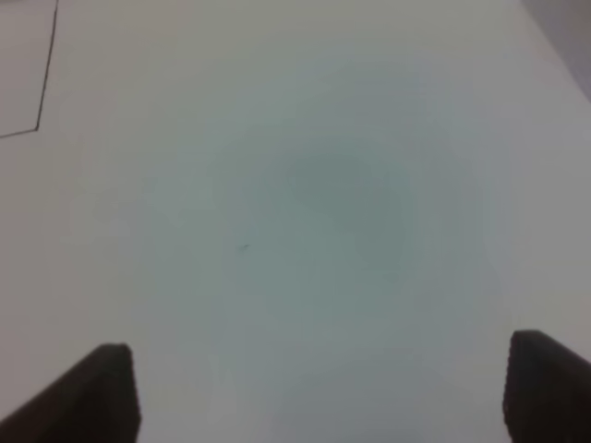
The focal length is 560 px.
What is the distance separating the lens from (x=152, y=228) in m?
0.43

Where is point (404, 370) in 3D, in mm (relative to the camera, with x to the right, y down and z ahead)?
(66, 92, 350)

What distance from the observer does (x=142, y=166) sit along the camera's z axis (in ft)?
1.56

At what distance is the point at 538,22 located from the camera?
539 millimetres

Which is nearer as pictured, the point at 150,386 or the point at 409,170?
the point at 150,386

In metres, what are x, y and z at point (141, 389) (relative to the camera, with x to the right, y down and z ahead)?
(-0.098, 0.106, 0.357)

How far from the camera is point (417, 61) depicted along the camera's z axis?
0.52 meters

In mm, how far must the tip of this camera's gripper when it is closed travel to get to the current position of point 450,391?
247

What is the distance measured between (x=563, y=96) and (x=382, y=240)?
0.21m

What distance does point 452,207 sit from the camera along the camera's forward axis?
0.42 metres

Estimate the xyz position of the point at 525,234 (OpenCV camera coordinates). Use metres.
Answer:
(0.161, 0.009, 0.400)

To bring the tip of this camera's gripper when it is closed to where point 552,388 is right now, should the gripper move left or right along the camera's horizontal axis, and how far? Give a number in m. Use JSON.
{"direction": "right", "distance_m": 0.042}

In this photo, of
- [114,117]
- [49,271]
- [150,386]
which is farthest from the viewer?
[114,117]

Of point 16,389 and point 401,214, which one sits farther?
point 401,214

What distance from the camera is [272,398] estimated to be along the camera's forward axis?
34.6cm

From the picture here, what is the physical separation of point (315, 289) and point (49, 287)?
7.59 inches

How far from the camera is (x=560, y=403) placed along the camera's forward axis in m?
0.10

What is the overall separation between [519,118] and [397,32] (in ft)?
0.51

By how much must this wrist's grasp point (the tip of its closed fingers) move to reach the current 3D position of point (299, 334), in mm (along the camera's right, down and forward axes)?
(-1, 44, 250)

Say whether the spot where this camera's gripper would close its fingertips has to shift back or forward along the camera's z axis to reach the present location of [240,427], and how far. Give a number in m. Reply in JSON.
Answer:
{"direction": "forward", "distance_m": 0.217}

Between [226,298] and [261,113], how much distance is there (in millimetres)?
188

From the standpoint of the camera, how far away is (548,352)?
10.5 cm

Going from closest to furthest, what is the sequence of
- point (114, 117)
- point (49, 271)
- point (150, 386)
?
point (150, 386) → point (49, 271) → point (114, 117)

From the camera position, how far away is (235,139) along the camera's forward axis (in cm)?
48.4

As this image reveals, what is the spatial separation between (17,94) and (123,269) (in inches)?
9.93

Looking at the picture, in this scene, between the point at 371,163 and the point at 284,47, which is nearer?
the point at 371,163
